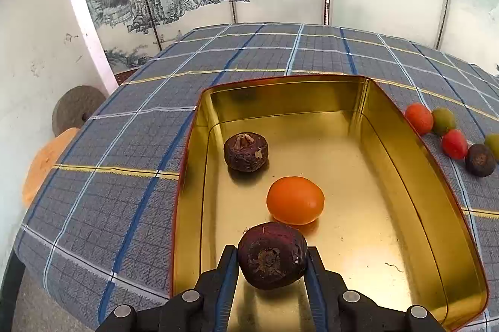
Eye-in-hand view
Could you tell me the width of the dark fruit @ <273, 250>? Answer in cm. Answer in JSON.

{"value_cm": 4}

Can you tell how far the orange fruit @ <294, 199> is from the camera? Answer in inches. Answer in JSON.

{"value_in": 6}

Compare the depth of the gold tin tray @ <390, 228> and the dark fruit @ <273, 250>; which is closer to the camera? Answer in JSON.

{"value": "dark fruit"}

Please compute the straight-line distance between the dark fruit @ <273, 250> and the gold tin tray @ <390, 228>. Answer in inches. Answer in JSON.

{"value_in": 4}

